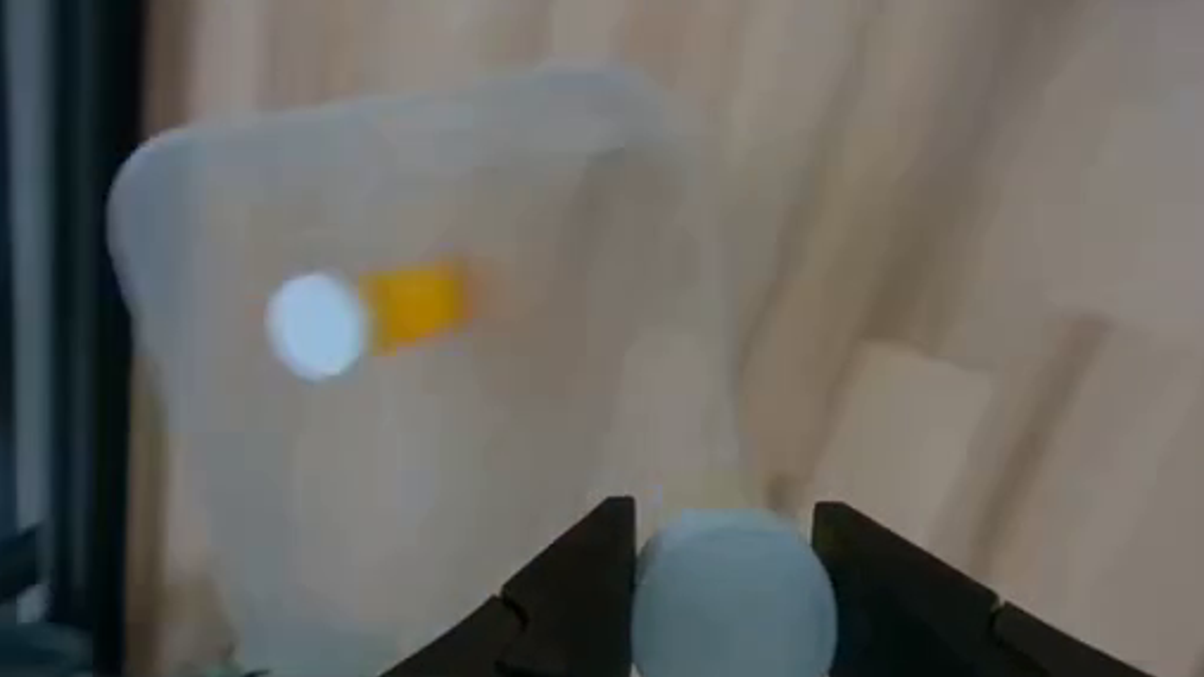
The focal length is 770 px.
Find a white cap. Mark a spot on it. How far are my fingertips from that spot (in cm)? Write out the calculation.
Where the fingertips would meet: at (739, 546), depth ≈ 11.0 cm
White cap: at (317, 312), depth ≈ 19.3 cm
Ahead = object depth - fingertip depth = 19.3 - 11.0 = 8.3 cm
Right of the fingertips ≈ -9.9 cm
Down from the fingertips ≈ -4.4 cm
Straight-line distance = √(ahead² + right² + down²) = √(8.3² + (-9.9)² + (-4.4)²) = 13.6 cm
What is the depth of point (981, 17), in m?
0.208
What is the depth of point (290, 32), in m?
0.240
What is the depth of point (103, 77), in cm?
24.5
